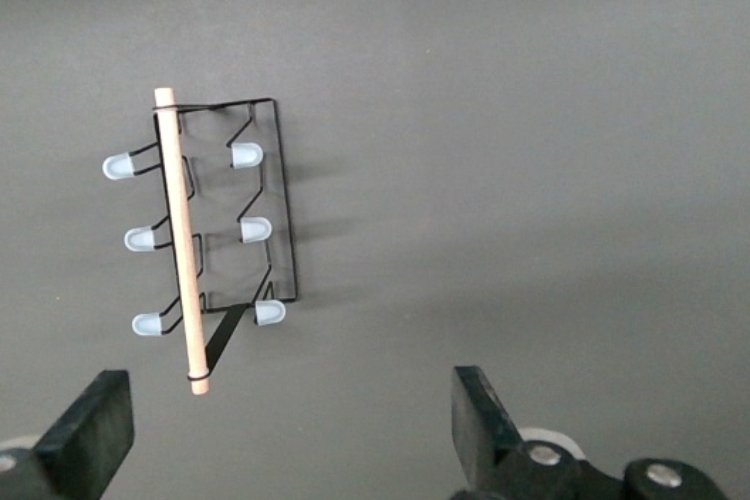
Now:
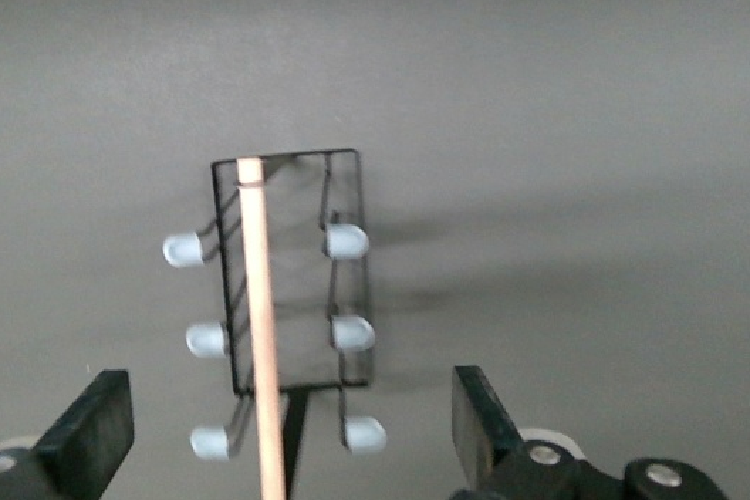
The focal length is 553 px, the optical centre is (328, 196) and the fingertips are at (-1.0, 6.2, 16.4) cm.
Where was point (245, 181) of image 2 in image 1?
[160, 105]
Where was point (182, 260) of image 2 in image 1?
[118, 175]
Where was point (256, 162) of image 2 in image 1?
[169, 89]
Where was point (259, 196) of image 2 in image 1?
[172, 117]
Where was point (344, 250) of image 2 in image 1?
[246, 163]
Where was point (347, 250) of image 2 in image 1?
[248, 163]
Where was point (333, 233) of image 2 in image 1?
[235, 148]
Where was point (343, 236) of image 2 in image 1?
[242, 150]
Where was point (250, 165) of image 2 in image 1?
[165, 92]
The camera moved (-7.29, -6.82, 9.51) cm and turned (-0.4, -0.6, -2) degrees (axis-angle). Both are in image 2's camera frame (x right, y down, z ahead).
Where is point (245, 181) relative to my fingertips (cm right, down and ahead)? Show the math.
Same point in image 1: (160, 105)
Lens distortion: small
Corrected for the turn = (160, 105) rotated by (0.4, 0.6, 2) degrees = (169, 96)
Disparity in y = 96 - 181 = -85 px
Pixels from centre = 96 - 196 = -100 px
Depth = (focal length * move down - pixels from centre * move ahead) / disparity = (553 * (-6.82) - (-100) * 9.51) / (-85) = (-3771.46 - (-951)) / (-85) = -2820.46 / (-85) = 33.2 cm
Right of the camera = (x - centre x) * depth / focal length = (245 - 328) * 33.2 / 553 = -5.0 cm
Down from the camera = (y - centre y) * depth / focal length = (181 - 196) * 33.2 / 553 = -0.9 cm
From the fingertips = (right, down, depth) - fingertips = (-5.0, -0.9, 33.2) - (-1.0, 6.2, 16.4) = (-4.0, -7.1, 16.8) cm
Between the fingers? no
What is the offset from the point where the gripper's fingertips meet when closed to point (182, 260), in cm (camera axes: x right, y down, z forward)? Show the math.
Same point in image 1: (118, 175)
Lens distortion: small
Corrected for the turn = (118, 175) rotated by (0.4, 0.6, 2) degrees = (125, 164)
Disparity in y = 164 - 260 = -96 px
Pixels from centre = 164 - 196 = -32 px
Depth = (focal length * move down - pixels from centre * move ahead) / disparity = (553 * (-6.82) - (-32) * 9.51) / (-96) = (-3771.46 - (-304.32)) / (-96) = -3467.14 / (-96) = 36.1 cm
Right of the camera = (x - centre x) * depth / focal length = (182 - 328) * 36.1 / 553 = -9.5 cm
Down from the camera = (y - centre y) * depth / focal length = (260 - 196) * 36.1 / 553 = 4.2 cm
From the fingertips = (right, down, depth) - fingertips = (-9.5, 4.2, 36.1) - (-1.0, 6.2, 16.4) = (-8.5, -2.0, 19.7) cm
Between the fingers? no
